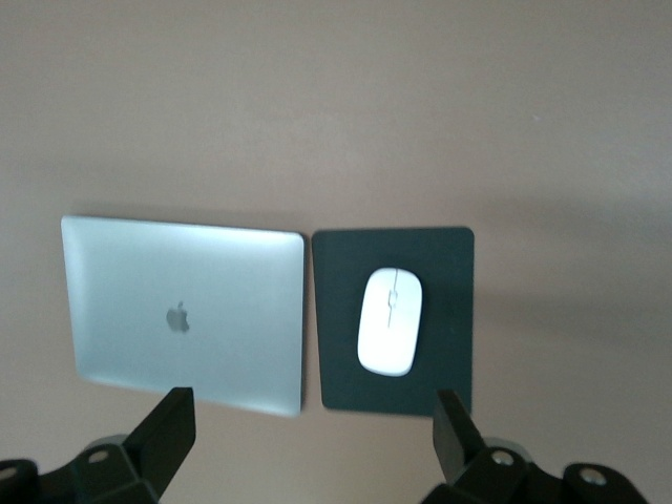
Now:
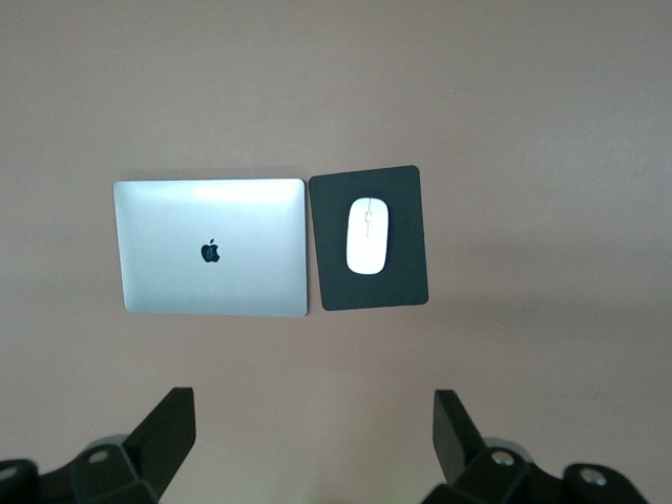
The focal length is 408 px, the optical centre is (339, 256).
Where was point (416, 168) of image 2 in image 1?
[469, 231]
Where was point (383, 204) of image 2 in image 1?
[416, 281]
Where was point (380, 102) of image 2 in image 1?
[423, 130]
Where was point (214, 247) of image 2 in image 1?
[183, 313]
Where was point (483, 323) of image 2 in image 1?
[549, 458]
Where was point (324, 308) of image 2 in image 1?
[325, 405]
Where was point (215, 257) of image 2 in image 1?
[184, 327]
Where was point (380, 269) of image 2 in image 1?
[405, 369]
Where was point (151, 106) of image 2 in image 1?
[108, 119]
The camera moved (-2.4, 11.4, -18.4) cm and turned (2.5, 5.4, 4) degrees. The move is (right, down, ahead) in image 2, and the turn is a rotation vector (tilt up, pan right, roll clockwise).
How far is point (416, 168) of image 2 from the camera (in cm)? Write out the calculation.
Same point in image 1: (469, 231)
Lens distortion: small
Without the rotation = (469, 231) rotated by (-2.5, -5.4, -4) degrees = (426, 242)
Shift in y = 242 - 168 = 74 px
Pixels from centre = 242 - 256 = -14 px
Depth = (focal length * move down - pixels from centre * move ahead) / shift = (408 * 11.4 - (-14) * (-18.4)) / 74 = (4651.2 - 257.6) / 74 = 4393.6 / 74 = 59.4 cm
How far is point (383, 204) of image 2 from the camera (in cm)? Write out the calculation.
Same point in image 1: (416, 281)
Lens distortion: small
Without the rotation = (416, 281) rotated by (-2.5, -5.4, -4) degrees = (379, 294)
Shift in y = 294 - 204 = 90 px
Pixels from centre = 294 - 256 = 38 px
Depth = (focal length * move down - pixels from centre * move ahead) / shift = (408 * 11.4 - 38 * (-18.4)) / 90 = (4651.2 - (-699.2)) / 90 = 5350.4 / 90 = 59.4 cm
